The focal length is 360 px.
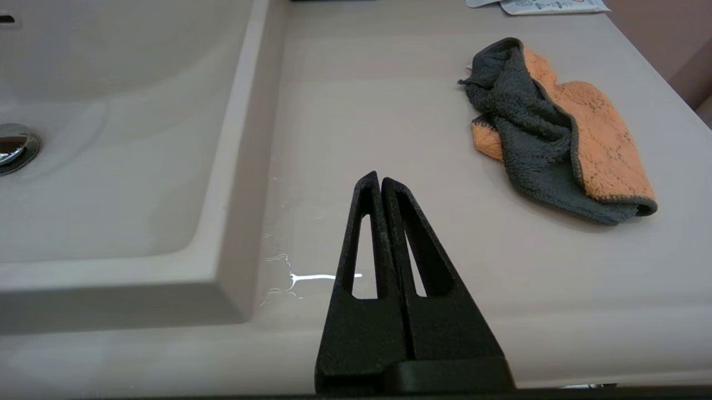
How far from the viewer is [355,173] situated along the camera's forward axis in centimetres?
27.7

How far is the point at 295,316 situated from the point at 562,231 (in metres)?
0.195

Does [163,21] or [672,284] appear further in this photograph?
[163,21]

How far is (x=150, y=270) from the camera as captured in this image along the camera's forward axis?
0.609 ft

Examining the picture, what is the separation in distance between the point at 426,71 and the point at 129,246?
0.299 metres

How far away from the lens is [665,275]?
234 millimetres

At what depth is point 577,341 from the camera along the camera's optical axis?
21.5 centimetres

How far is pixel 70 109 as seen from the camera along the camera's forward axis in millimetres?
420

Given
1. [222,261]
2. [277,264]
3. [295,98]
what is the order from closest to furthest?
[222,261] < [277,264] < [295,98]

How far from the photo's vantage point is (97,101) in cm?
41.1

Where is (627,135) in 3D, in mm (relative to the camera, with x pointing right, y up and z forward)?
(216, 54, 281)

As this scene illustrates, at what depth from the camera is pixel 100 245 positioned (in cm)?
28.3

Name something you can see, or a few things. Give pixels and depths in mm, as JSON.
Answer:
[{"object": "counter", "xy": [389, 100], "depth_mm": 319}]

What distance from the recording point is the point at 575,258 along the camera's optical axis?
0.242 meters

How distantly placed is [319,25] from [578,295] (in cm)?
35.3

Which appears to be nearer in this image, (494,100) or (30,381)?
(30,381)

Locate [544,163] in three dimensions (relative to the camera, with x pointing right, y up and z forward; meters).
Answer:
(0.140, 0.030, 0.264)

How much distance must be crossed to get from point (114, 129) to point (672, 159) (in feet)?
1.738
